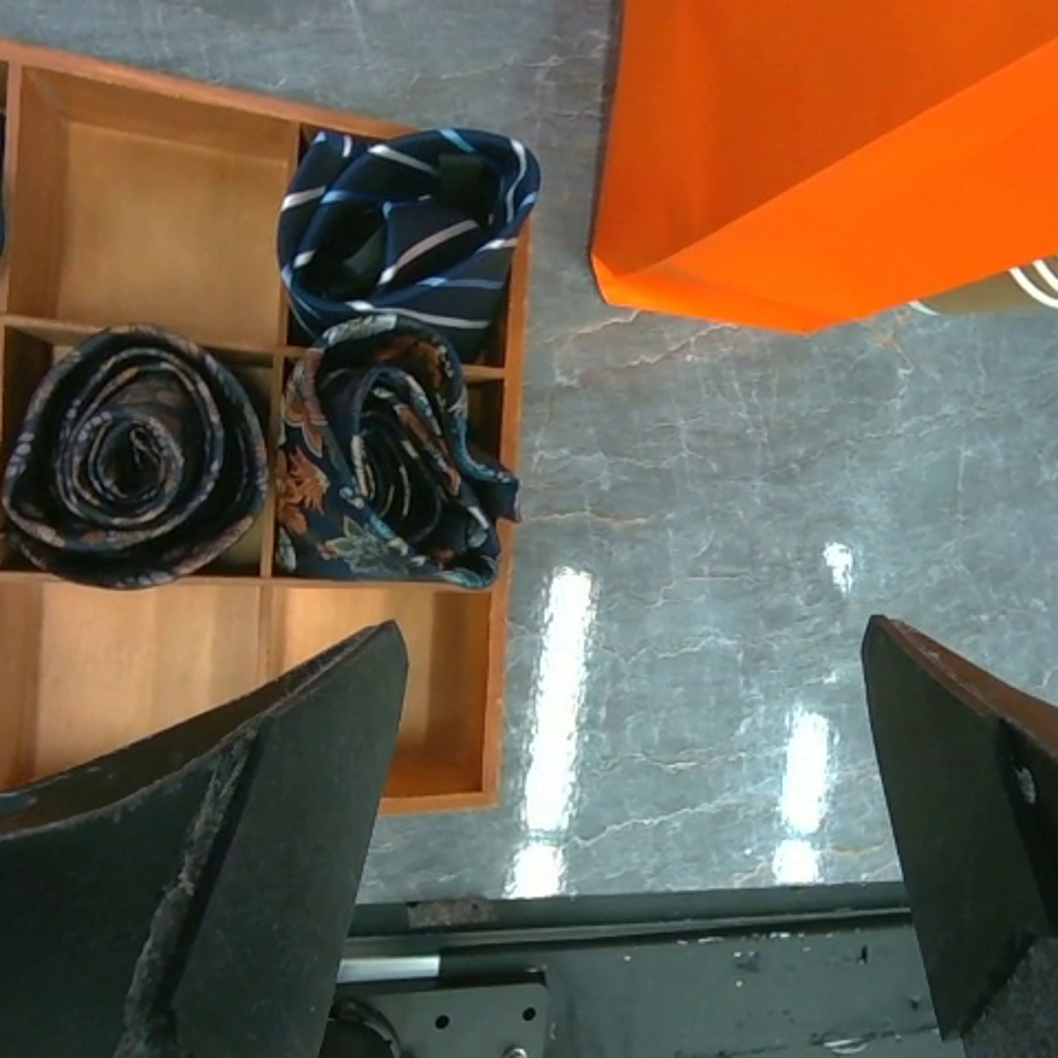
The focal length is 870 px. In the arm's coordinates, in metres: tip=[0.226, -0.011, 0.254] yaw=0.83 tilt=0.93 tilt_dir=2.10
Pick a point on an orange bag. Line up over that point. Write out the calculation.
Orange bag: at (821, 164)
Where the gripper would land: (457, 580)
Gap right in the picture ≈ 0.082 m
Gap up in the picture ≈ 0.121 m
Picture right, in the arm's axes = (cos(yaw), sin(yaw)) = (cos(0.83), sin(0.83)) = (0.675, 0.738)
Picture up, in the arm's axes = (-sin(yaw), cos(yaw)) = (-0.738, 0.675)
Move = gap right × picture right + gap up × picture up = 0.082 × (0.675, 0.738) + 0.121 × (-0.738, 0.675) = (-0.034, 0.142) m
New position = tip + move = (0.226, -0.011) + (-0.034, 0.142) = (0.192, 0.131) m
Distance to move = √((-0.034)² + 0.142²) = 0.146 m
Lined up to begin with (within 0.02 m)? 0.146 ≥ 0.02, so no
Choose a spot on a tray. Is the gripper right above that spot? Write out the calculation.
Tray: at (146, 177)
Where the gripper would land: (457, 580)
Gap right in the picture ≈ -0.108 m
Gap up in the picture ≈ 0.154 m
Picture right, in the arm's axes = (cos(yaw), sin(yaw)) = (cos(0.83), sin(0.83)) = (0.675, 0.738)
Picture up, in the arm's axes = (-sin(yaw), cos(yaw)) = (-0.738, 0.675)
Move = gap right × picture right + gap up × picture up = -0.108 × (0.675, 0.738) + 0.154 × (-0.738, 0.675) = (-0.187, 0.024) m
New position = tip + move = (0.226, -0.011) + (-0.187, 0.024) = (0.039, 0.013) m
Distance to move = √((-0.187)² + 0.024²) = 0.189 m
Lined up (within 0.02 m)? 0.189 ≥ 0.02, so no
